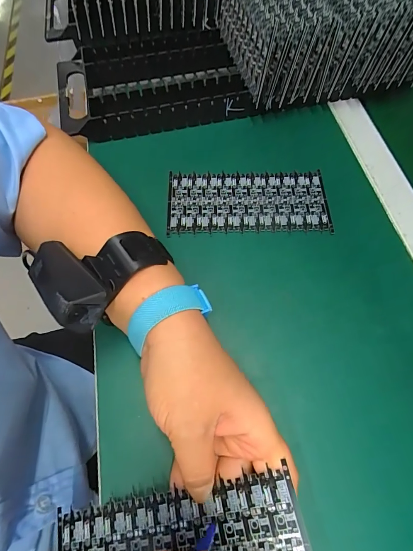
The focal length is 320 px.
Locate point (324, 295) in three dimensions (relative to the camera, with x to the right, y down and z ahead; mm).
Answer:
(107, 18, 290)

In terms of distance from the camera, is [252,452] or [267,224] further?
[267,224]

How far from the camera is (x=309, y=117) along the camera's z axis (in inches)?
15.58

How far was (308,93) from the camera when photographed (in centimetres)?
37.3

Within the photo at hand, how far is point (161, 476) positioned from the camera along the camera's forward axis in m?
0.228

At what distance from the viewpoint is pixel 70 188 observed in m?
0.260

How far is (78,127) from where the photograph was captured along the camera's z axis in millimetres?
351

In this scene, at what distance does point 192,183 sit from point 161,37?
24.6 centimetres

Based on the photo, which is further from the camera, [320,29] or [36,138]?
[320,29]

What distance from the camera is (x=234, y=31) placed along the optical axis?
14.84 inches

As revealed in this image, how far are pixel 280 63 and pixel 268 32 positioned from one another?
34 mm

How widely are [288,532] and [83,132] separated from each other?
1.309 feet

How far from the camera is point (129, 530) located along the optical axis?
206 millimetres

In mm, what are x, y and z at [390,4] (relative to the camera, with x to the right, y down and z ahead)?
(179, -264, 308)

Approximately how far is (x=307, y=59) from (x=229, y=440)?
37.0cm

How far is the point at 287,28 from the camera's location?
31.0 centimetres

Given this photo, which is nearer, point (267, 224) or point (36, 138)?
point (36, 138)

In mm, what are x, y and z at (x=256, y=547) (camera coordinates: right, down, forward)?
(28, 156, 182)

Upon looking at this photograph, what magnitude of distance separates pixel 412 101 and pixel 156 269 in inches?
17.35

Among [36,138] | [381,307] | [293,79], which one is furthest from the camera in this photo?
[293,79]

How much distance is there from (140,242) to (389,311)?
0.732ft

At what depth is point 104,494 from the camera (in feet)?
0.724

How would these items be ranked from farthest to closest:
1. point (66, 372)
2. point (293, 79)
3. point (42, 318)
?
point (42, 318) → point (66, 372) → point (293, 79)
